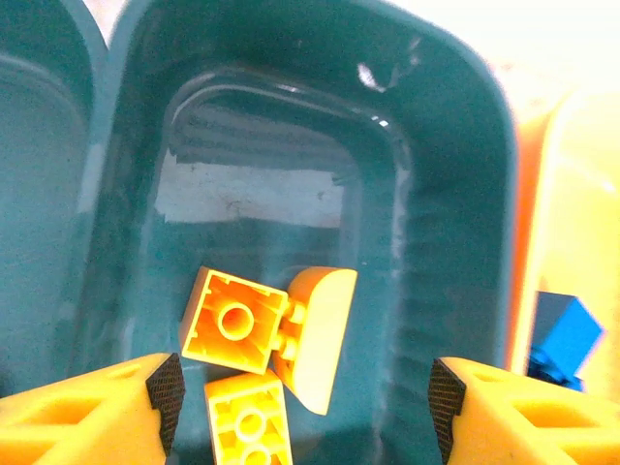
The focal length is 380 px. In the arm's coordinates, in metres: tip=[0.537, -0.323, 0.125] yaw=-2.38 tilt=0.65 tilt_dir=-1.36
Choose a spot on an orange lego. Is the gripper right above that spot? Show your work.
Orange lego: at (246, 407)
Spot straight below the gripper: (250, 335)
Gap right in the picture ≈ 0.002 m
Gap up in the picture ≈ -0.032 m
Picture right, in the arm's axes = (cos(yaw), sin(yaw)) = (cos(-2.38), sin(-2.38)) = (-0.724, -0.690)
Picture up, in the arm's axes = (-sin(yaw), cos(yaw)) = (0.690, -0.724)
Move = gap right × picture right + gap up × picture up = 0.002 × (-0.724, -0.690) + (-0.032) × (0.690, -0.724) = (-0.024, 0.022) m
New position = tip + move = (0.537, -0.323) + (-0.024, 0.022) = (0.513, -0.301) m
Distance to move = √((-0.024)² + 0.022²) = 0.033 m
Lined up (within 0.02 m)? 0.033 ≥ 0.02, so no
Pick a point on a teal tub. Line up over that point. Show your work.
Teal tub: at (272, 139)
Spot straight below the gripper: (250, 335)
Gap right in the picture ≈ 0.018 m
Gap up in the picture ≈ 0.091 m
Picture right, in the arm's axes = (cos(yaw), sin(yaw)) = (cos(-2.38), sin(-2.38)) = (-0.724, -0.690)
Picture up, in the arm's axes = (-sin(yaw), cos(yaw)) = (0.690, -0.724)
Move = gap right × picture right + gap up × picture up = 0.018 × (-0.724, -0.690) + 0.091 × (0.690, -0.724) = (0.050, -0.078) m
New position = tip + move = (0.537, -0.323) + (0.050, -0.078) = (0.587, -0.401) m
Distance to move = √(0.050² + (-0.078)²) = 0.093 m
Lined up before moving (within 0.02 m)? 0.093 ≥ 0.02, so no
